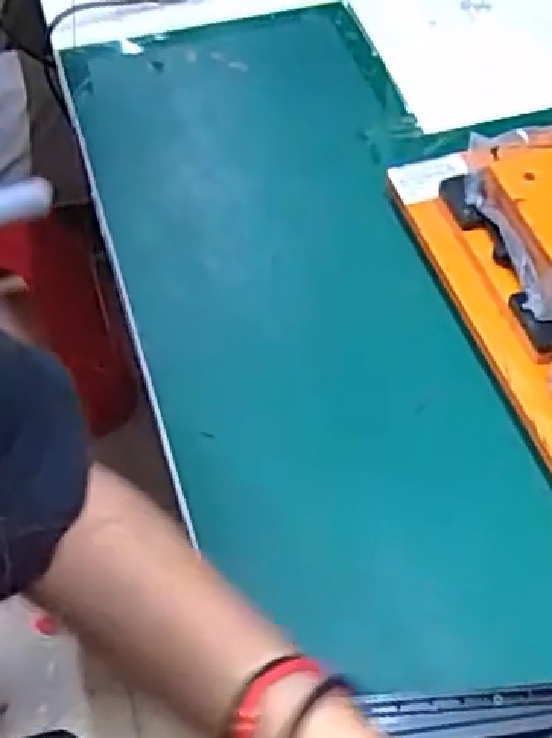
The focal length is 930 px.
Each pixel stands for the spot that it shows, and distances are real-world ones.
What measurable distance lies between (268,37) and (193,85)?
0.078m

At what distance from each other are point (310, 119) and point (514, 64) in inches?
8.39

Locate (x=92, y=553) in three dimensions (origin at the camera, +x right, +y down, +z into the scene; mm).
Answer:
(-71, 71, 361)

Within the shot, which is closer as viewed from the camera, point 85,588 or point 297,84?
point 85,588

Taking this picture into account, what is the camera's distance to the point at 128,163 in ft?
2.302

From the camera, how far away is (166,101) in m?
0.728

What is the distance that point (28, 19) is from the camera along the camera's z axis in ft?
3.099

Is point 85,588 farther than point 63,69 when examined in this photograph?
No

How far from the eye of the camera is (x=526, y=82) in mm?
807

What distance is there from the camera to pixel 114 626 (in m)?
0.356

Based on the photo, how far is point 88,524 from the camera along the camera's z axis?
37.1 centimetres

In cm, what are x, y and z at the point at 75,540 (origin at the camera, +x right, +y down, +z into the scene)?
(-7.9, 6.8, 36.9)

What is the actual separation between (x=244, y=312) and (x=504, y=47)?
373 mm

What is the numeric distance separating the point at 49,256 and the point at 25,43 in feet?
0.724

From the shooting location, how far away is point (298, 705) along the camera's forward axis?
0.294m

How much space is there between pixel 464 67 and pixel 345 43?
124 millimetres

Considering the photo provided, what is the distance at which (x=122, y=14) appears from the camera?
76.8 cm

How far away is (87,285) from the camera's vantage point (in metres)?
1.035

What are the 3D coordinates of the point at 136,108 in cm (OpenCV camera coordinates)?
(-10.9, -20.3, 72.4)

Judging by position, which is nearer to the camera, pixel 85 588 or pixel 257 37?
pixel 85 588

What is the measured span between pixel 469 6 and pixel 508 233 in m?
0.316
